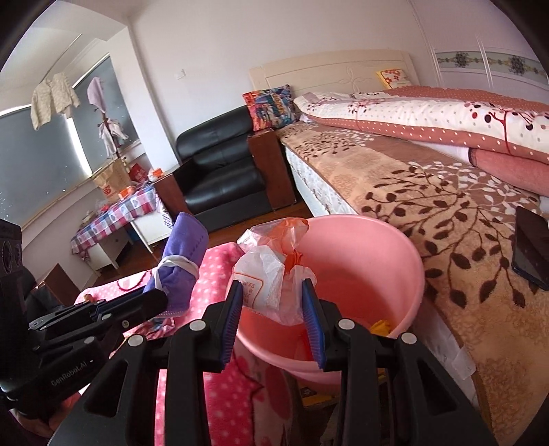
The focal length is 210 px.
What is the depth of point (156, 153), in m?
1.74
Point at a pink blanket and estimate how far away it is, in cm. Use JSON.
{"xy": [248, 400], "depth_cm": 18.9}
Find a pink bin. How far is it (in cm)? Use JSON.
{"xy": [366, 267], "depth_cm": 30.5}
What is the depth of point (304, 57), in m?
1.39
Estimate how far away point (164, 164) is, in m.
1.80
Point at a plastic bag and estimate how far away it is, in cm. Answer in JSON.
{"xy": [271, 274], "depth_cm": 11.7}
